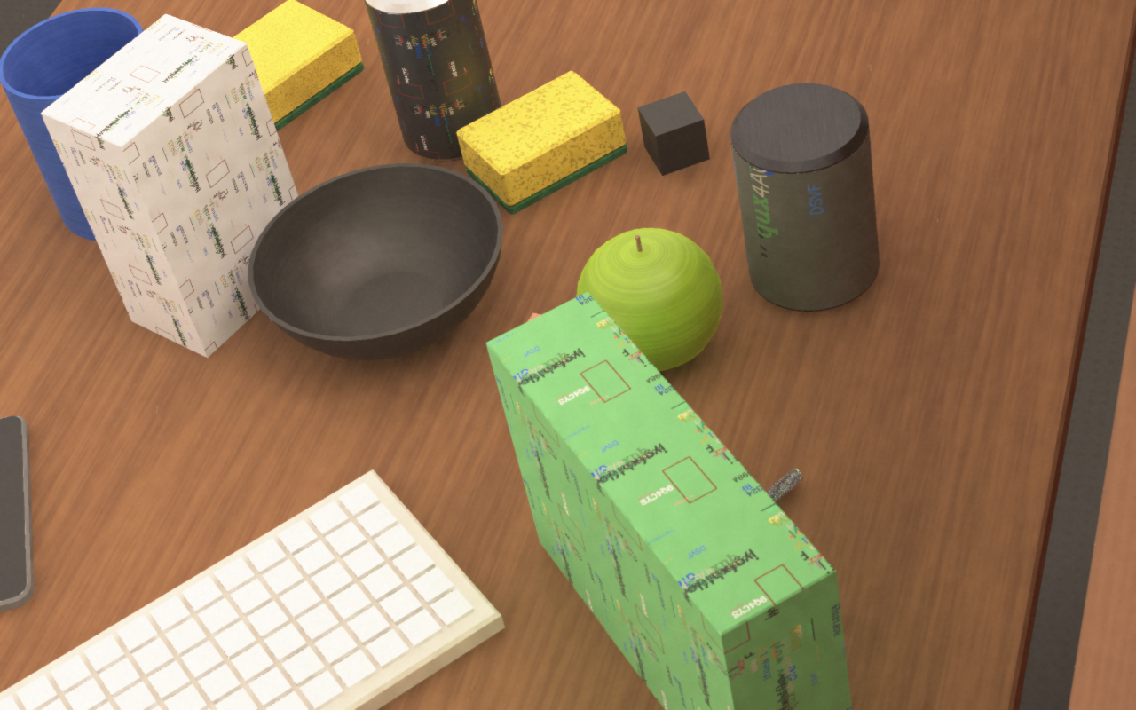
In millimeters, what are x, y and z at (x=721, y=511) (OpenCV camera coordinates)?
(65, 66, 858)

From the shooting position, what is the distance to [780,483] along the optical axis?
1046 millimetres

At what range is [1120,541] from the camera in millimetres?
447

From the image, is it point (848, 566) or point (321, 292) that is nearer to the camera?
point (848, 566)

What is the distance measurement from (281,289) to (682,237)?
9.64 inches

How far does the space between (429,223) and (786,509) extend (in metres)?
0.306

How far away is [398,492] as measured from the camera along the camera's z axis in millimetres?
1100

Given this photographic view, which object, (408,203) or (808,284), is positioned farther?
(408,203)

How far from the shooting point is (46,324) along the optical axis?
4.086 feet

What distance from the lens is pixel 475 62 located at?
1251 mm

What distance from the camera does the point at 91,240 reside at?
129.6 centimetres

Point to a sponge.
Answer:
(542,142)

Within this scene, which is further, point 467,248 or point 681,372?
point 467,248

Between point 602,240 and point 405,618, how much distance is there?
29.9 cm

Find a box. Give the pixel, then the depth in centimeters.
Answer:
[176, 176], 112.7 centimeters

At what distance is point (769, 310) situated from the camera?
1152mm

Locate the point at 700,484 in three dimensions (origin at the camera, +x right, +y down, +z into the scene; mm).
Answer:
(57, 55, 871)

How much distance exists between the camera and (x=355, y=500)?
1.078 metres

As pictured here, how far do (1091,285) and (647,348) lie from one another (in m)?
0.259
